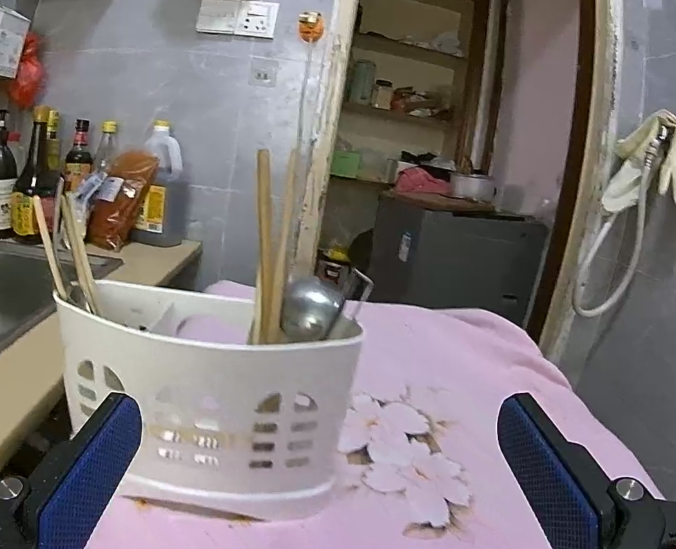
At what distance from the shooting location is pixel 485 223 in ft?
4.380

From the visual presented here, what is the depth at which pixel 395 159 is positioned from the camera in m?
2.179

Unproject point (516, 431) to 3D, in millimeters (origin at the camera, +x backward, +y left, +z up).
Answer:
(-101, -48, -42)

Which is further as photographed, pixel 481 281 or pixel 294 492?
pixel 481 281

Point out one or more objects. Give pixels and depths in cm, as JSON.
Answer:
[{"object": "white caddy", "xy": [210, 398], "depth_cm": 20.8}, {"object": "doorway", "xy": [465, 101], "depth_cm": 204.9}]

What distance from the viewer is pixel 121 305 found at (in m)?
0.256

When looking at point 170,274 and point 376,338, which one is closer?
point 376,338

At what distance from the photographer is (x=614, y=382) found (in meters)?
0.924

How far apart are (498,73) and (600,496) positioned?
88.41 inches

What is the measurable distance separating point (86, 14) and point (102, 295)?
0.899 m

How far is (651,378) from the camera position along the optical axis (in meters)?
0.790

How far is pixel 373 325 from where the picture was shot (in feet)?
1.908

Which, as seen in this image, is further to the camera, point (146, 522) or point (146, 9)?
point (146, 9)

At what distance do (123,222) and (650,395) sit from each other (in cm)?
122.3

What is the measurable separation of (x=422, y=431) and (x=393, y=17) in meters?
2.266

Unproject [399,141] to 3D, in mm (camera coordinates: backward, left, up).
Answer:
(-2185, -334, 713)

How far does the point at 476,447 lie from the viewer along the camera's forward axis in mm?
353

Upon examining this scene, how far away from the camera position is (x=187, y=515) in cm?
22.4
